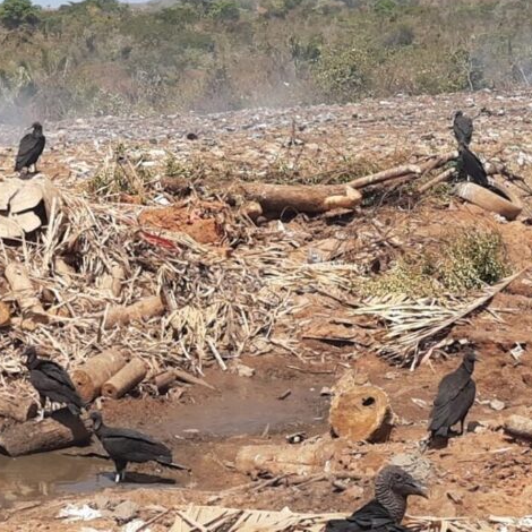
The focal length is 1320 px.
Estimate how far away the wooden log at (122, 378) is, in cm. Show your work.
Endpoints: (103, 396), (144, 360)
True span ≈ 39.1 cm
Apparent span = √((144 - 103)² + (396 - 360)²) = 55 px
Distance = focal length · true span / apparent span = 1320 · 39.1 / 55 = 938.4 cm
